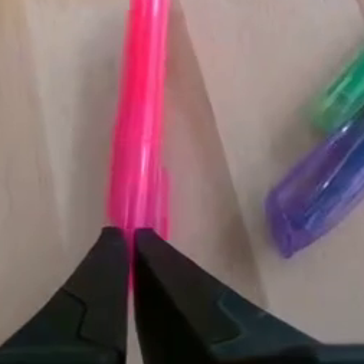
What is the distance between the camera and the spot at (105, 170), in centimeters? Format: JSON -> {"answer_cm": 12}
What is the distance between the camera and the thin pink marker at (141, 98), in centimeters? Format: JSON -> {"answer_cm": 12}
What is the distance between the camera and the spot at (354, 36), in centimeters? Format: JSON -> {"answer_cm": 13}
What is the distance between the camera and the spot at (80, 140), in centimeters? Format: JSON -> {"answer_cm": 13}
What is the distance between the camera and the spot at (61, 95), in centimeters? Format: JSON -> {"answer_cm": 13}
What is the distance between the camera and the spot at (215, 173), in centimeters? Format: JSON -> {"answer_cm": 12}
